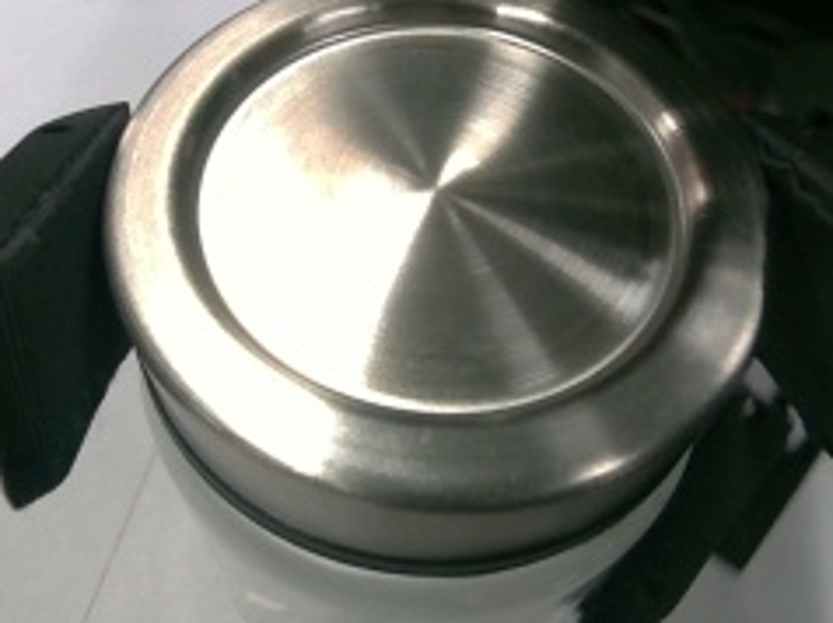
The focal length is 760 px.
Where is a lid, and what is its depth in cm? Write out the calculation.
Pixel: (435, 208)
Endpoints: (113, 267), (757, 267)
Span in pixels = 757 - 113 = 644 px
Actual span ~ 6.6 cm
Depth = focal length * actual span / span in pixels = 760 * 6.6 / 644 = 7.8 cm
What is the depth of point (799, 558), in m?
0.21
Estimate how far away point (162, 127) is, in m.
0.09
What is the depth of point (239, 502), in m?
0.07
